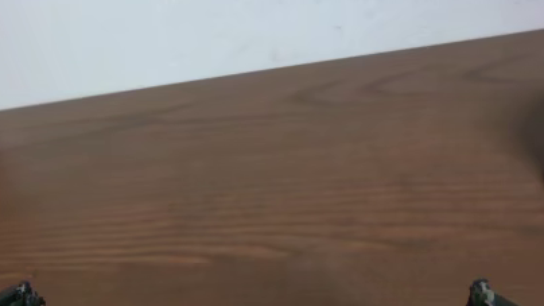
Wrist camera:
At what distance from the camera does the spot at pixel <193, 73> appear (inches)? Just the number.
Answer: 24.0
How far does the spot at pixel <185, 200> lie from the point of view of this shot (inches)? Just the number.
Answer: 15.2
Please tell me the depth of the spot at pixel <103, 69> as seen from the camera. I need it in inches. Just the number.
Answer: 24.0
Guess how far the spot at pixel <438, 241> is from the lens. I need it in inches. Just the number.
Answer: 11.8
i need the depth for the spot at pixel <529, 277>
I need it in inches. Just the number.
Answer: 10.5
Please report the distance between the lens and the spot at pixel <517, 138>. I need it in inches. Just the number.
Answer: 15.0
Say the depth of the spot at pixel <152, 212>. I need it in inches. Just the number.
Answer: 15.0
Estimate, in the real 3D scene, the distance from the spot at pixel <185, 200> to the spot at pixel <438, 241>. I need it in inches. Just the number.
Answer: 8.3
